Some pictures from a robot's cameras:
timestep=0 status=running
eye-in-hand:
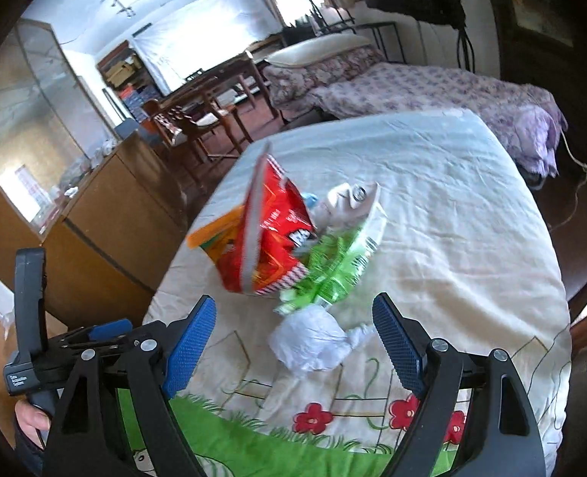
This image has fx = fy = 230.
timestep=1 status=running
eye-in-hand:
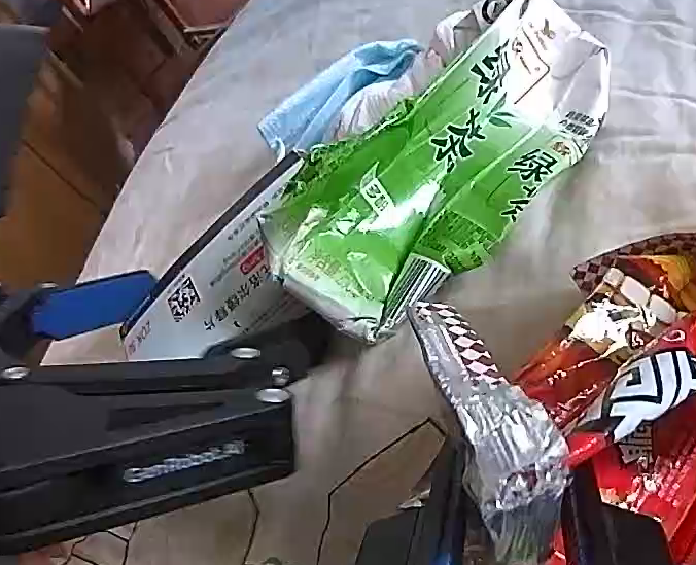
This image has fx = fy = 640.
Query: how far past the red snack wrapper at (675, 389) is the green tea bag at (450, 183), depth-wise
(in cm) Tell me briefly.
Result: Something like 7.4 centimetres.
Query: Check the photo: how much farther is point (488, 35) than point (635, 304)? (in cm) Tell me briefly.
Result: 4.7 centimetres farther.
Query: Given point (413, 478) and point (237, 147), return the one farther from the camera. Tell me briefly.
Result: Point (237, 147) is more distant.
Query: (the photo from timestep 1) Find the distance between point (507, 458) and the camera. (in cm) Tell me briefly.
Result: 9.5 centimetres or so.
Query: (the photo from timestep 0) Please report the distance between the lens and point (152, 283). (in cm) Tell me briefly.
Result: I'd estimate 71.7 centimetres.
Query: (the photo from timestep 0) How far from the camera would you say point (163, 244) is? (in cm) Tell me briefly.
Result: That's 95.6 centimetres.
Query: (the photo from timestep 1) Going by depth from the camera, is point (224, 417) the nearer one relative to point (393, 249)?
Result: yes
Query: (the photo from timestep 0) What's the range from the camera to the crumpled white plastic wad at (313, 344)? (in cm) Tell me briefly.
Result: The camera is 15.1 centimetres from the crumpled white plastic wad at (313, 344).
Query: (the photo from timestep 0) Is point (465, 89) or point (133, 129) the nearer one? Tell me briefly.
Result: Point (465, 89) is nearer.
